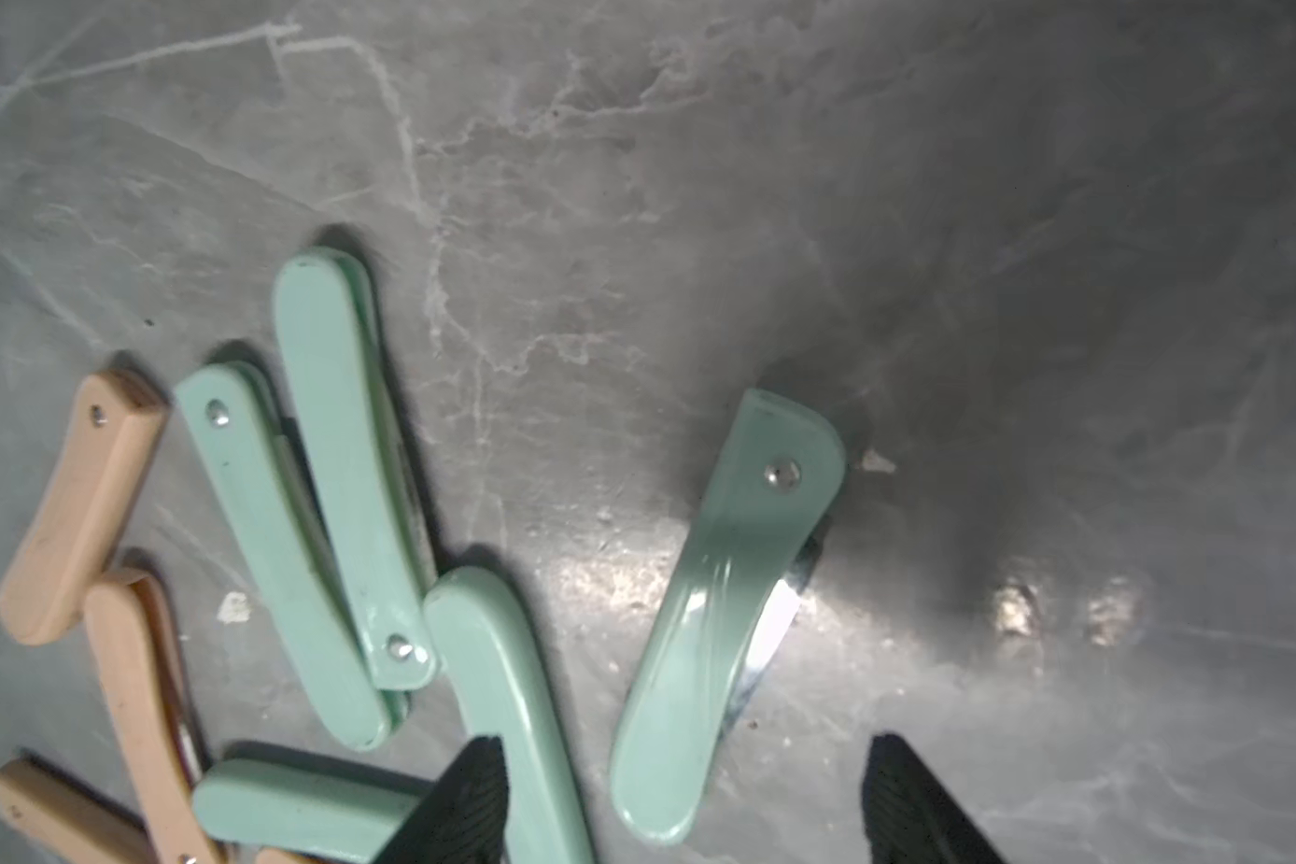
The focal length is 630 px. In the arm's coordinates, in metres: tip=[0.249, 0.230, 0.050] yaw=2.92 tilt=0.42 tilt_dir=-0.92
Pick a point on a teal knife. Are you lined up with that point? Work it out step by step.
Teal knife: at (722, 605)
Spot straight below the gripper: (724, 650)
Offset right in the image ~ -0.001 m
Offset up in the image ~ 0.008 m
Image right, in the arm's axes = (cos(yaw), sin(yaw)) = (cos(2.92), sin(2.92)) = (-0.976, 0.220)
Image up, in the arm's axes = (-sin(yaw), cos(yaw)) = (-0.220, -0.976)
Move = offset right * image right + offset up * image up = -0.001 * (-0.976, 0.220) + 0.008 * (-0.220, -0.976) = (-0.001, -0.008) m
New position = tip + move = (0.249, 0.230) + (-0.001, -0.008) = (0.248, 0.222) m
Length of the move = sqrt((-0.001)**2 + (-0.008)**2) = 0.008 m
Lined up (within 0.02 m)? 0.008 < 0.02, so yes
